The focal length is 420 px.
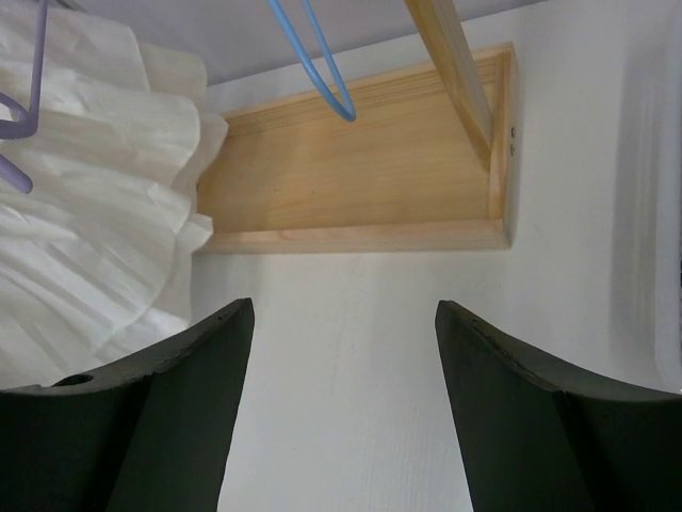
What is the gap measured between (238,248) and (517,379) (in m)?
0.49

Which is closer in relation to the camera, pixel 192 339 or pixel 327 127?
pixel 192 339

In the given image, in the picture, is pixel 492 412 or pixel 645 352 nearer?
pixel 492 412

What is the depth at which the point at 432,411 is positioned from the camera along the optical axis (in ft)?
1.31

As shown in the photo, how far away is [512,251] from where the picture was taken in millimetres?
403

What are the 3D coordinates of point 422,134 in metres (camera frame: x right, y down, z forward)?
(0.083, -0.122, 0.472)

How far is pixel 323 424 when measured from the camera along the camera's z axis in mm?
445

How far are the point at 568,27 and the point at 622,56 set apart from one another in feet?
0.23

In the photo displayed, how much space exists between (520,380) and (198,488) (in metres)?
0.07

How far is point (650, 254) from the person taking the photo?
0.34 metres

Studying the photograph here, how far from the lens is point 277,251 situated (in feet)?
1.73

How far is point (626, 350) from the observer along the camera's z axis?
0.34 metres

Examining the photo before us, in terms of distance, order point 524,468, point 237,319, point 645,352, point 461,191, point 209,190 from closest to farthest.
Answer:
point 524,468 < point 237,319 < point 645,352 < point 461,191 < point 209,190

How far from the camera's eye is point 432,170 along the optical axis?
45.4 centimetres

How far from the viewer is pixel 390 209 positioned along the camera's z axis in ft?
1.53

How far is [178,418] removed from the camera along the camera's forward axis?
0.08m

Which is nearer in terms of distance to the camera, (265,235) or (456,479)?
(456,479)

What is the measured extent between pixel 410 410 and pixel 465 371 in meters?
0.32

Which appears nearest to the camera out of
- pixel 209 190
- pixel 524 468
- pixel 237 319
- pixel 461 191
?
pixel 524 468

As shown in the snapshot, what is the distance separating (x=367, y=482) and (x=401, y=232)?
242 mm

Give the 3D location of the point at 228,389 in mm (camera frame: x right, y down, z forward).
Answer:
(-32, 39, 115)

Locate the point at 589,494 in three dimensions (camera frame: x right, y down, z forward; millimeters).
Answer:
(36, 37, 62)

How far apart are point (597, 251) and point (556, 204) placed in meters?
0.06
